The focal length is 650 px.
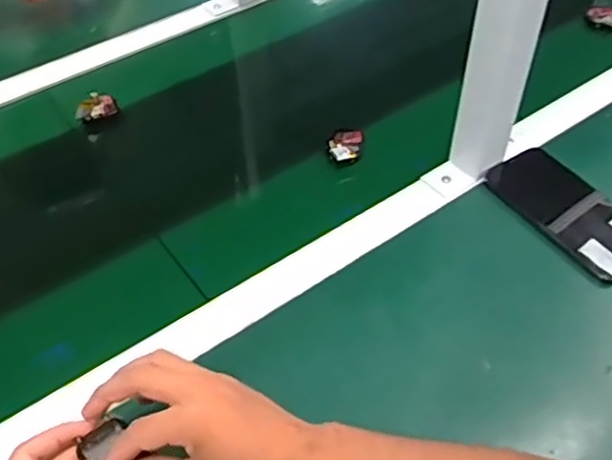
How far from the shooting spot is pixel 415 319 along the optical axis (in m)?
0.538

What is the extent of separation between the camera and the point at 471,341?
528 mm

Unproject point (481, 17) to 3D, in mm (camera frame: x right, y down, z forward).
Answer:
(146, -177, 542)

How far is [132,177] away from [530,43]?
2.792ft

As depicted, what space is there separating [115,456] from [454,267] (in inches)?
12.15

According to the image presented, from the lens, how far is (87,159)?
3.624 ft

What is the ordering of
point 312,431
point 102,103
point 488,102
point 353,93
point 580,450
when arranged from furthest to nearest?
point 353,93 → point 102,103 → point 488,102 → point 580,450 → point 312,431

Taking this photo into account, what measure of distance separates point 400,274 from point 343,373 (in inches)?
3.85

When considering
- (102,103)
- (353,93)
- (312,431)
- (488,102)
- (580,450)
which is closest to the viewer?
(312,431)

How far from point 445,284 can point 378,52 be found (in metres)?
0.583

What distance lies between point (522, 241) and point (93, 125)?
0.482 meters

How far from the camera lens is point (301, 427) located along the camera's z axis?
17.05 inches

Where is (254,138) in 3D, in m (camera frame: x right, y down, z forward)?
(-0.087, -0.154, 1.093)

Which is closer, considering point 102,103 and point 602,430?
point 602,430

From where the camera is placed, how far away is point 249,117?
105.7 centimetres

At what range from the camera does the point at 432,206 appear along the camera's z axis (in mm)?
630

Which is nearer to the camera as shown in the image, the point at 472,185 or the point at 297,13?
the point at 472,185

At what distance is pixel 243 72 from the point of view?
0.991 m

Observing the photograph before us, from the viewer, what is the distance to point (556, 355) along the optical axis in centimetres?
52.2

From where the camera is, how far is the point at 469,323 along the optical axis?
53.6 centimetres

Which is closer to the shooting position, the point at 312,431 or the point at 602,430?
the point at 312,431

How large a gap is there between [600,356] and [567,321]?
3.5cm

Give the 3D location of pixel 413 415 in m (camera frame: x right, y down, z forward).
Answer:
(0.082, 0.141, 0.505)
